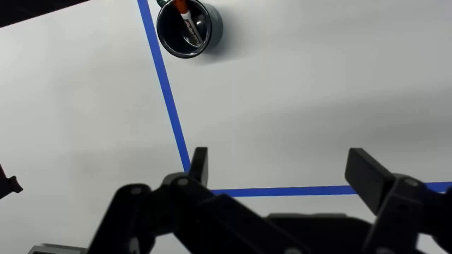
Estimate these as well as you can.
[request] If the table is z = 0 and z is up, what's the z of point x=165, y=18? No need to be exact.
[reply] ~3 in
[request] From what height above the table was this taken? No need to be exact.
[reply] ~21 in
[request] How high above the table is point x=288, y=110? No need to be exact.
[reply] ~0 in
